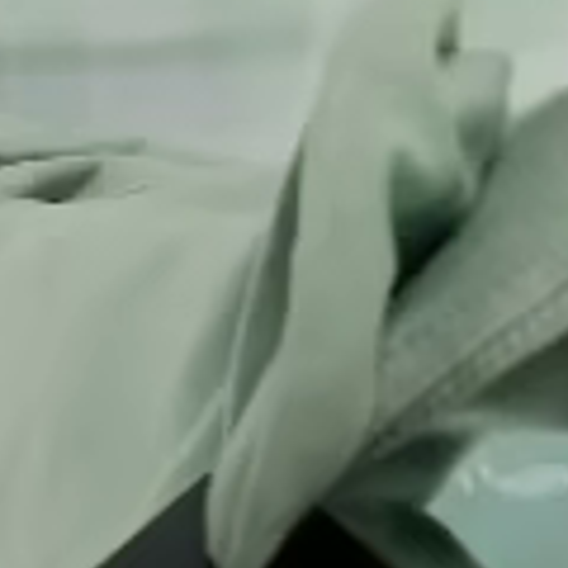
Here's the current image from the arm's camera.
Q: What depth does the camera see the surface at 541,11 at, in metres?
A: I'd say 0.338 m.
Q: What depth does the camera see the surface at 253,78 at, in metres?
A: I'd say 0.363 m.
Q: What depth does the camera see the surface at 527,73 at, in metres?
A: I'd say 0.341 m.
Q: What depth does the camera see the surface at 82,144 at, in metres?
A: I'd say 0.377 m.
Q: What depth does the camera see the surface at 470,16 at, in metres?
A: I'd say 0.344 m.
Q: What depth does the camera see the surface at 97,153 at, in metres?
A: I'd say 0.376 m.
